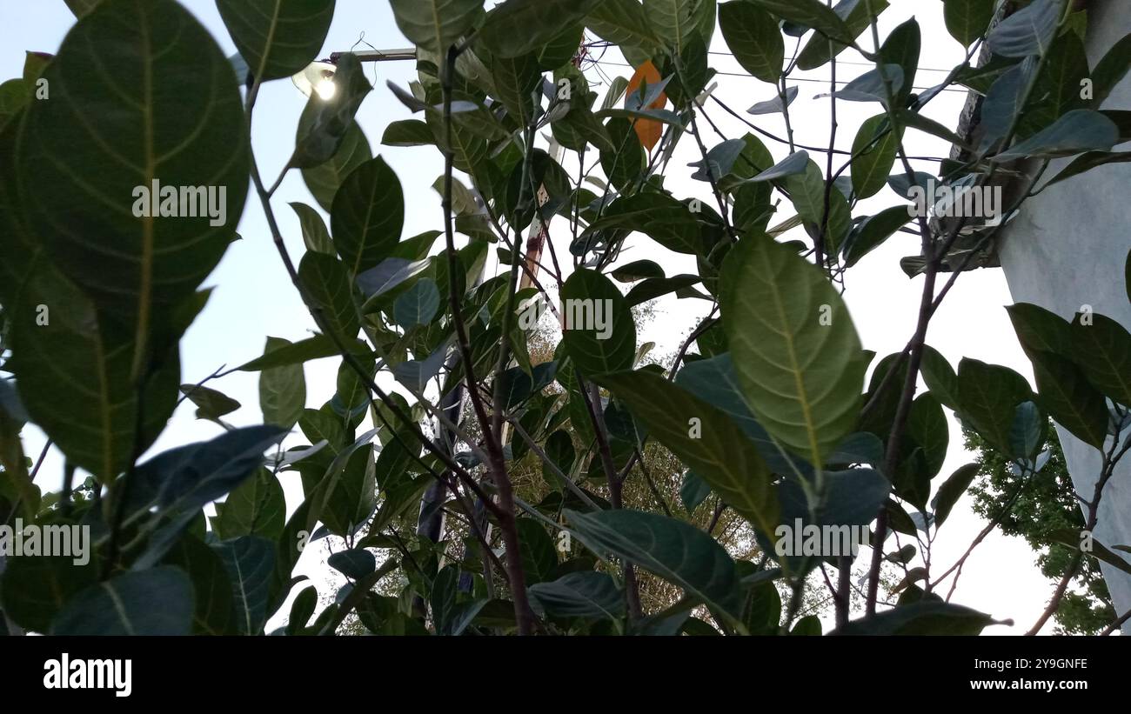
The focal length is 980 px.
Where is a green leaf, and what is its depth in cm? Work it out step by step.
Pixel: (793, 347)
Edge pixels: (754, 243), (829, 450)
Span in pixels = sqrt((829 - 754)**2 + (450 - 243)**2) = 220 px
True span ~ 14.0 cm
Distance from the camera = focal length * true span / span in pixels = 980 * 14.0 / 220 = 62.4 cm
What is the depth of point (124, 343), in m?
0.593
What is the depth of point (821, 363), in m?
0.622
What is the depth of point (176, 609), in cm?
55.6
